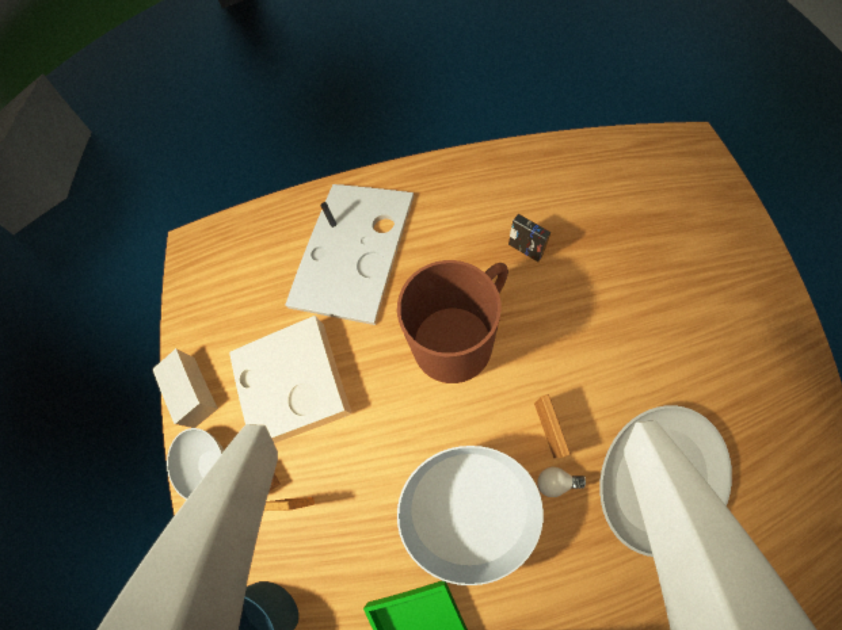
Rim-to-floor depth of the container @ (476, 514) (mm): 53
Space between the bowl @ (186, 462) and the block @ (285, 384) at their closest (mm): 37
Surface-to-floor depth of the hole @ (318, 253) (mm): 5
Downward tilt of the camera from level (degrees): 68
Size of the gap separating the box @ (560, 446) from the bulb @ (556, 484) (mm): 9
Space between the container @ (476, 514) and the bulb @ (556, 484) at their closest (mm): 9
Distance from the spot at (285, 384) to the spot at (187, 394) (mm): 125
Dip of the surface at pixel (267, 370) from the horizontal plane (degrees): 0
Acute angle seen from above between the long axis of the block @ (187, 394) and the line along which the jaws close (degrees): 52
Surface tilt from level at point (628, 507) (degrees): 1
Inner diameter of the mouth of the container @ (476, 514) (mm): 127
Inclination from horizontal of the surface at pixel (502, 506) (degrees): 0
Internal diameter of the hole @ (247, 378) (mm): 22
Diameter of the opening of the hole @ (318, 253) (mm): 21
